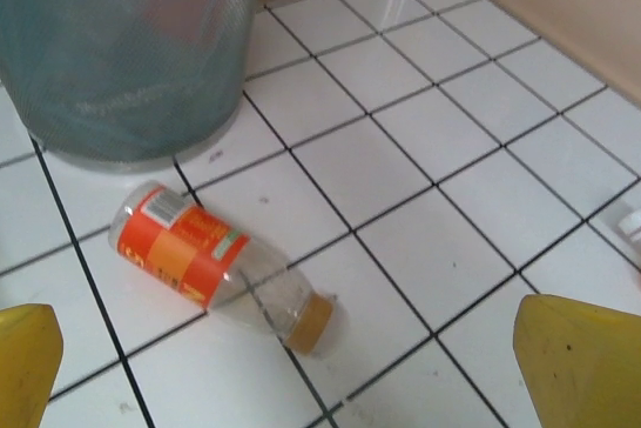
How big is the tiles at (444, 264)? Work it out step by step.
Real span ≈ 9.3 cm
Edge pixels: (401, 208), (473, 301)
Span in pixels = √((473 − 401)² + (301 − 208)²) = 118 px
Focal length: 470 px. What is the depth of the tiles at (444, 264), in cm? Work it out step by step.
Distance = focal length × real span ÷ span in pixels = 470 × 9.3 ÷ 118 = 37.0 cm
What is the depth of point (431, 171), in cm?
44.2
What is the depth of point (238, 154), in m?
0.429
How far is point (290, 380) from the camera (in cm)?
31.4
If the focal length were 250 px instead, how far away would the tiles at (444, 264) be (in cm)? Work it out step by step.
Distance = focal length × real span ÷ span in pixels = 250 × 9.3 ÷ 118 = 19.7 cm
